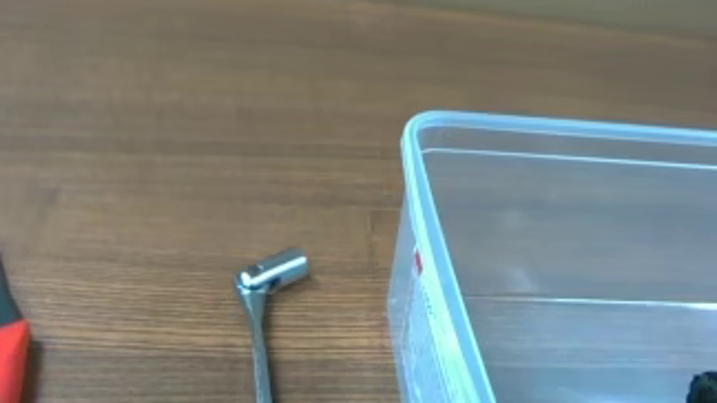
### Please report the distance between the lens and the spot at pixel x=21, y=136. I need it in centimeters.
39.3 centimetres.

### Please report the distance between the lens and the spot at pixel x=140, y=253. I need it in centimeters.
34.0 centimetres.

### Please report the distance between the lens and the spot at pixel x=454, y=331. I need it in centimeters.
20.2 centimetres.

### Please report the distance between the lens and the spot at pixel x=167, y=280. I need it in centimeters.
33.0 centimetres.

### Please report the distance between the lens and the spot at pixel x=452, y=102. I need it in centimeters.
49.8 centimetres.

